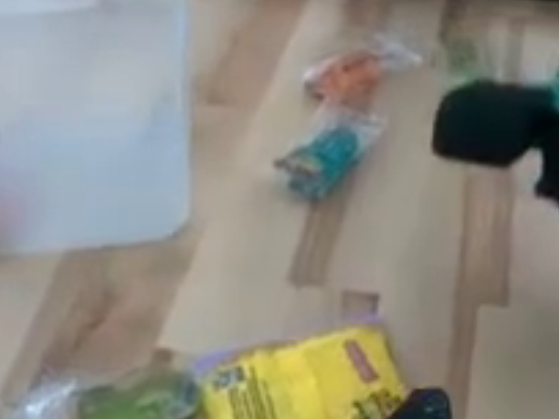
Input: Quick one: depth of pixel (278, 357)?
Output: about 0.362 m
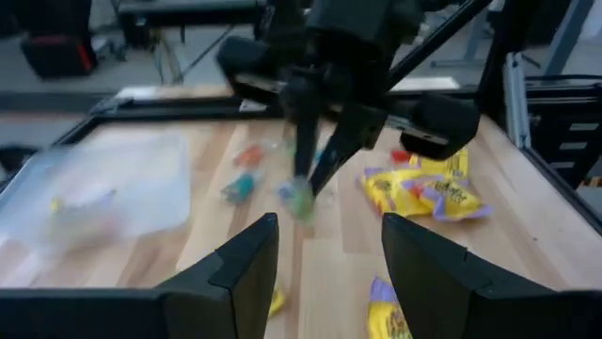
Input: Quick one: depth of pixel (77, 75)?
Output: about 3.412 m
